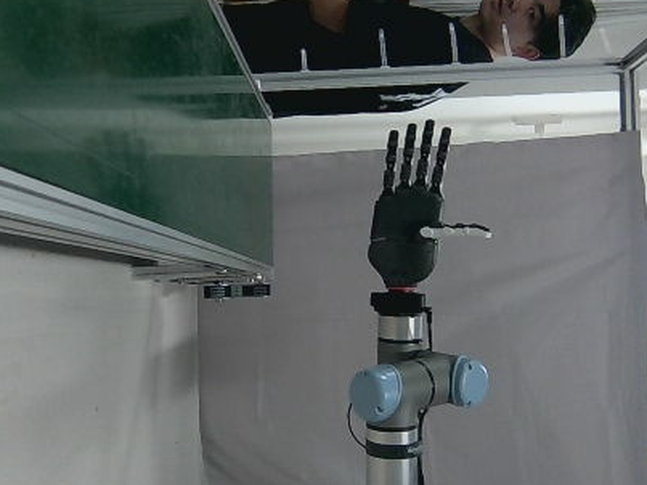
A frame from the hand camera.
Along the viewing direction, how far away is pixel (x=633, y=378)?
(a) 9.3 ft
(b) 5.0 ft
(c) 17.3 ft
(b) 5.0 ft
Depth-wise, pixel (x=151, y=148) or pixel (x=434, y=28): which comes first?
(a) pixel (x=151, y=148)
(b) pixel (x=434, y=28)
(a) pixel (x=151, y=148)
If I'm looking through this camera, how far away is pixel (x=212, y=400)?
(a) 8.2 ft
(b) 5.3 ft
(c) 3.4 ft
(b) 5.3 ft
Distance from camera: which is greater, pixel (x=628, y=339) or pixel (x=204, y=167)?
(a) pixel (x=204, y=167)
(b) pixel (x=628, y=339)
(b) pixel (x=628, y=339)
Pixel (x=514, y=427) is how far from the camera?
(a) 3.0 ft
(b) 5.1 ft
(b) 5.1 ft
how far away is pixel (x=434, y=28) from pixel (x=212, y=400)
(a) 2.0 ft
(b) 3.5 ft
(c) 6.0 ft
(b) 3.5 ft
